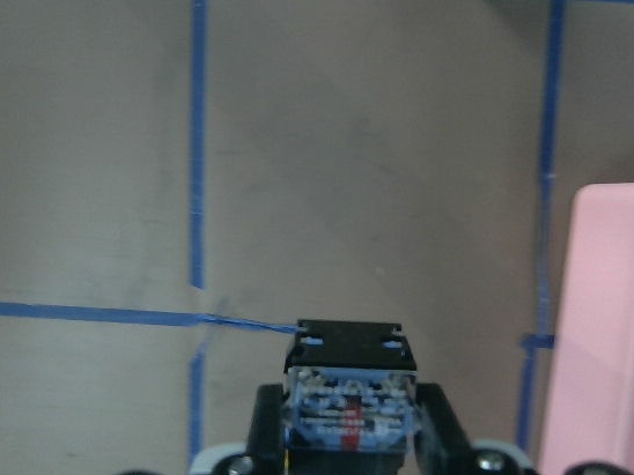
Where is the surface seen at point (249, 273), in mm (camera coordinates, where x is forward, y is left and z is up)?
(376, 47, -25)

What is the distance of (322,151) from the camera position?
1.191 ft

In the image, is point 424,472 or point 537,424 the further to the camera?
point 537,424

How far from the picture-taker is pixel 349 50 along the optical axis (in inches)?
13.89

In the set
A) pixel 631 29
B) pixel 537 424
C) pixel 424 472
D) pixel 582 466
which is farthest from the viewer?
pixel 537 424

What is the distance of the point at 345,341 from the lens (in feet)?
0.520

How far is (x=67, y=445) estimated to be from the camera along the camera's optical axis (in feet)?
1.294

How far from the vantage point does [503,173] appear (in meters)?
0.366

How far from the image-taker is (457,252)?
1.228 feet

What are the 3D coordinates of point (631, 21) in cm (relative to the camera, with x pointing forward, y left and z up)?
(35.1, -20.6, 14.2)

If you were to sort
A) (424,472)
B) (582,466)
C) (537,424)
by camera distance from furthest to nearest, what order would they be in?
1. (537,424)
2. (424,472)
3. (582,466)

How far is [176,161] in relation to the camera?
36.3 cm

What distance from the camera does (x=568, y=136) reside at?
1.189ft

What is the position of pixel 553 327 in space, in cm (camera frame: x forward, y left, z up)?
(38.2, -16.6, -6.3)

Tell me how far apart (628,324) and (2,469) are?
43.3 centimetres

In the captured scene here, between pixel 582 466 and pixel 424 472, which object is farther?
pixel 424 472

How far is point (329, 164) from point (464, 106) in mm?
98

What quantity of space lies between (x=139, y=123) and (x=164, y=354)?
16.3cm

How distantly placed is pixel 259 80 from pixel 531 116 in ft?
0.602

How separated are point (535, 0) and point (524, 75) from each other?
1.90 inches

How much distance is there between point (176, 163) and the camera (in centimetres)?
36.4

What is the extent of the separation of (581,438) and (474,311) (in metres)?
0.099

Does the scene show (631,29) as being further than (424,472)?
Yes
